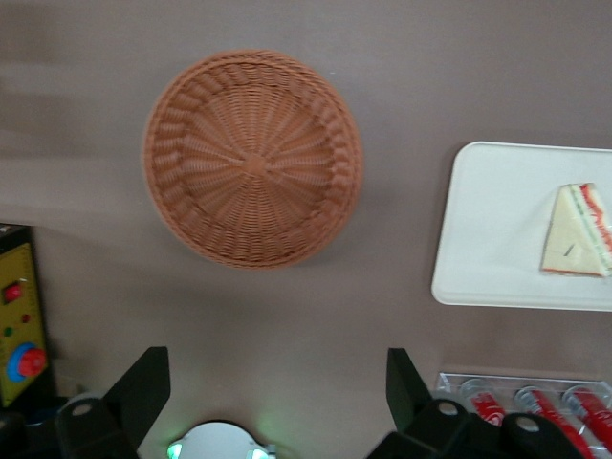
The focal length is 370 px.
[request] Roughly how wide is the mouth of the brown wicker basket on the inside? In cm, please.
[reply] About 27.2 cm
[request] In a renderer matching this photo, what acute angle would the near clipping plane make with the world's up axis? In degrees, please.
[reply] About 72°
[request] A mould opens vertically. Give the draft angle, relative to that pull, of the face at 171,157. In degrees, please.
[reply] About 35°
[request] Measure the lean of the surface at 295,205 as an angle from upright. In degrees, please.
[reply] About 85°
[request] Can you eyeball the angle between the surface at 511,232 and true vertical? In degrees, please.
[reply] About 90°
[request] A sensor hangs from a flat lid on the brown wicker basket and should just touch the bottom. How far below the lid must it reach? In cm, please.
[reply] About 4.6 cm
